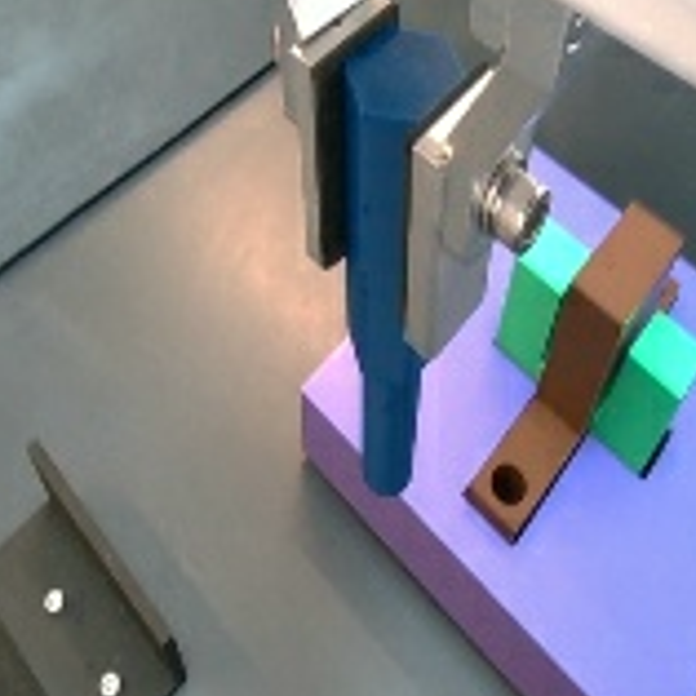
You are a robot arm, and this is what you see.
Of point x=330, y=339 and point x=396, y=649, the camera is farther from point x=330, y=339.
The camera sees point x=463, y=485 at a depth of 0.366 metres.
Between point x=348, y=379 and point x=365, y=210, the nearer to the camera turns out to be point x=365, y=210.
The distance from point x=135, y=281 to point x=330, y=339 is 0.145 metres.
